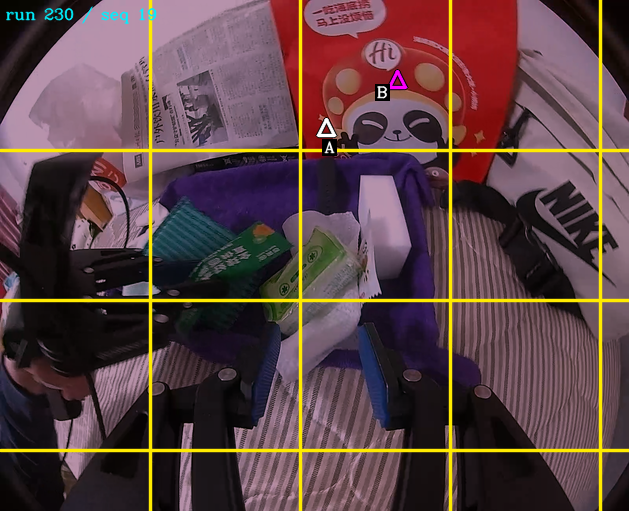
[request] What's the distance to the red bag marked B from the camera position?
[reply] around 166 mm
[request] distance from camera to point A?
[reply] around 237 mm
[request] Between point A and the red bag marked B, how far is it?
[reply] around 97 mm
